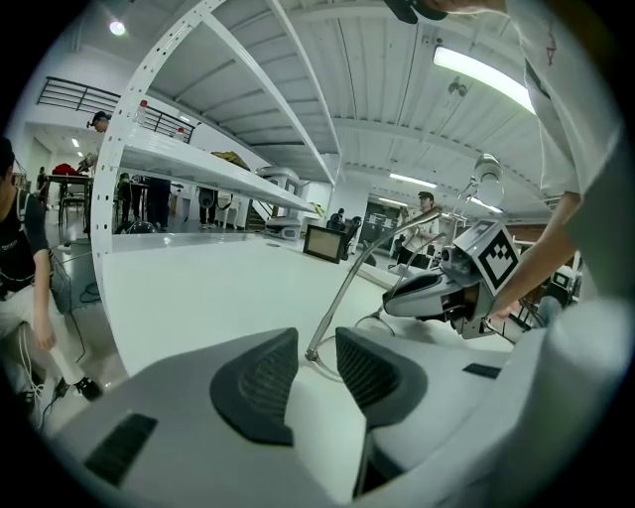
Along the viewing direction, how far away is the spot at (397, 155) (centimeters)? Approx. 286.8 cm.
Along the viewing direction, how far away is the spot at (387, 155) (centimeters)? Approx. 299.6 cm.
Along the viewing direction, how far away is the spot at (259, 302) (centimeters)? Approx. 20.2 cm.
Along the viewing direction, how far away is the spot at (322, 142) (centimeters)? Approx. 154.4 cm.
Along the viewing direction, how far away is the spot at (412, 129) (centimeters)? Approx. 186.7 cm.
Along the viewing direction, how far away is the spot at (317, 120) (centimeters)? Approx. 112.6 cm.
